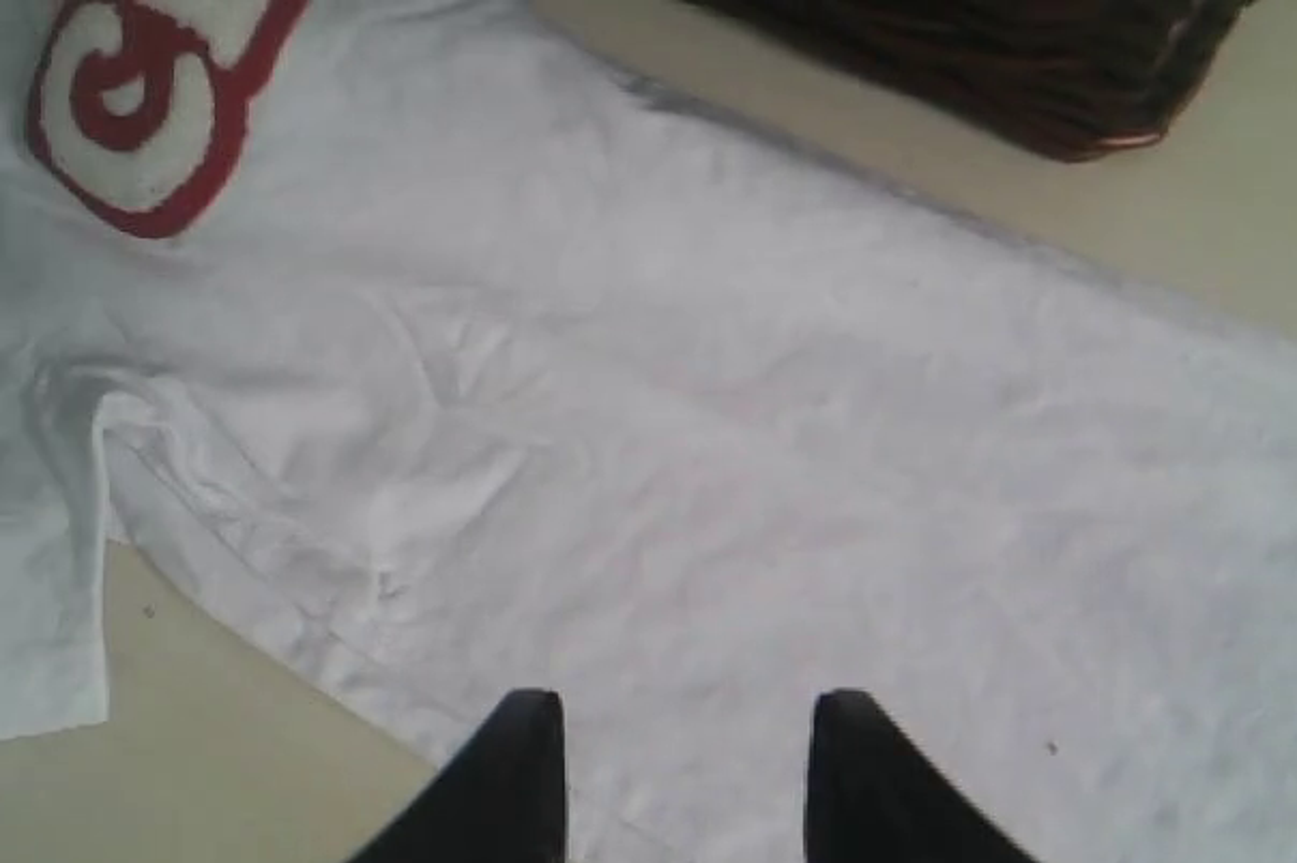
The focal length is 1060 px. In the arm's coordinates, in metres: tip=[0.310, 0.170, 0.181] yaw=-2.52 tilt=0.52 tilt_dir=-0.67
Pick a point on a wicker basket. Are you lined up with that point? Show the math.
Wicker basket: at (1081, 80)
Going straight down, the gripper lands at: (779, 673)
Error right in the picture ≈ 0.088 m
Error up in the picture ≈ 0.174 m
Picture right, in the arm's axes = (cos(yaw), sin(yaw)) = (cos(-2.52), sin(-2.52)) = (-0.813, -0.582)
Picture up, in the arm's axes = (-sin(yaw), cos(yaw)) = (0.582, -0.813)
Move = error right * picture right + error up * picture up = 0.088 * (-0.813, -0.582) + 0.174 * (0.582, -0.813) = (0.030, -0.193) m
Target = tip + move = (0.310, 0.170) + (0.030, -0.193) = (0.340, -0.023) m
Distance to move = sqrt(0.030^2 + (-0.193)^2) = 0.195 m
Lined up (within 0.02 m)? 0.195 >= 0.02, so no
